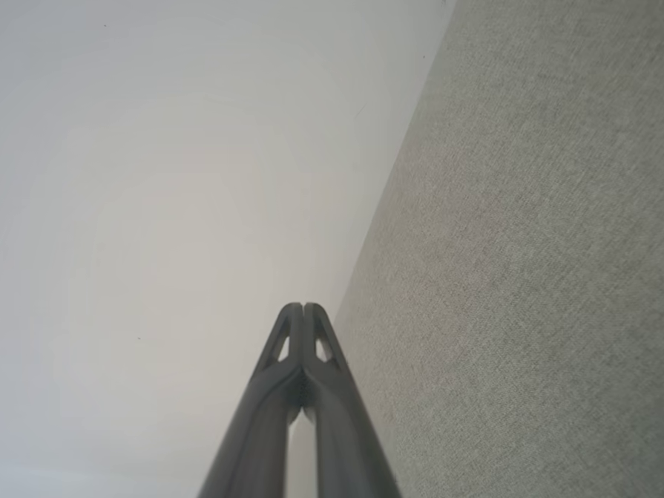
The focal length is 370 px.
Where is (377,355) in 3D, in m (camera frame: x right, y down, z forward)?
(0.040, 0.095, 0.332)

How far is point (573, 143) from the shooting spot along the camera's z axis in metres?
0.169

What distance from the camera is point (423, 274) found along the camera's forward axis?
27.7cm

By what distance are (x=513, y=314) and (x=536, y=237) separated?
1.52 inches

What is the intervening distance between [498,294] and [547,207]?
5.0cm

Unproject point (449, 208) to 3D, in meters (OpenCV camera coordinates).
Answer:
(0.079, -0.027, 0.258)

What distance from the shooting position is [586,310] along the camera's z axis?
0.502 feet

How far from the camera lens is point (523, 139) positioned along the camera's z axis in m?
0.200

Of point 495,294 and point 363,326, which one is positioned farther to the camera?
point 363,326

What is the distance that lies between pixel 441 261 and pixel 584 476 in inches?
5.42

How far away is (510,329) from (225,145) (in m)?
0.401

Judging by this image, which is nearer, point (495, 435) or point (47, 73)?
point (495, 435)

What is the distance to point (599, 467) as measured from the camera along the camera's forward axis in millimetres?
139

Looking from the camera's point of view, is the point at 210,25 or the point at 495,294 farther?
the point at 210,25

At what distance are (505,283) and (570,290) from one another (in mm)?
38

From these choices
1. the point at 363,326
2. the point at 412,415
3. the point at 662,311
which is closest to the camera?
the point at 662,311

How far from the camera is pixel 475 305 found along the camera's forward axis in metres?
0.216

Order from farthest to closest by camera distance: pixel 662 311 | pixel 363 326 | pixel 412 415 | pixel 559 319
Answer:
pixel 363 326
pixel 412 415
pixel 559 319
pixel 662 311

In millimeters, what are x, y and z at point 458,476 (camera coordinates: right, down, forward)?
(70, 127, 208)

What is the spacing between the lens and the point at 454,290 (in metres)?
0.236

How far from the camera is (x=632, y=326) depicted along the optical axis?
136 millimetres

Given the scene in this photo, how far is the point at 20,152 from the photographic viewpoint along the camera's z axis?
42.3cm

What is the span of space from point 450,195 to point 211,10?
355 millimetres
